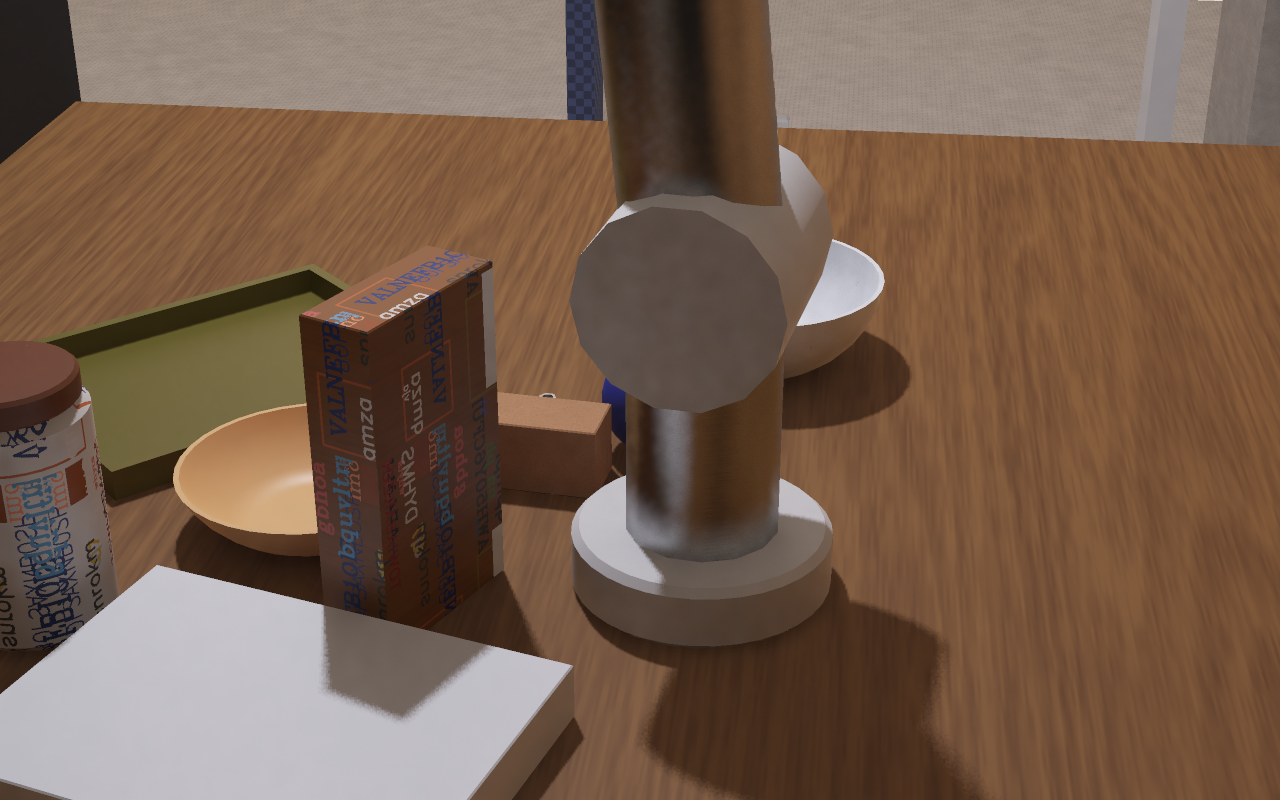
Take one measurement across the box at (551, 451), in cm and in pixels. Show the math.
Actual size ≈ 5.4 cm
Opposite edges: (547, 493), (557, 398)
Apparent size = √((557 − 547)² + (493 − 398)²) = 96 px
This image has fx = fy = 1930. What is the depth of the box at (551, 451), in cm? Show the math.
Depth = focal length × actual size ÷ apparent size = 1930 × 5.4 ÷ 96 = 108.6 cm
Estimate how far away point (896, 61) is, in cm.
483.7
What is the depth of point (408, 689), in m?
0.866
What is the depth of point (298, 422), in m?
1.102
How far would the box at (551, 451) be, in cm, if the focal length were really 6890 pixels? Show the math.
Depth = focal length × actual size ÷ apparent size = 6890 × 5.4 ÷ 96 = 387.6 cm
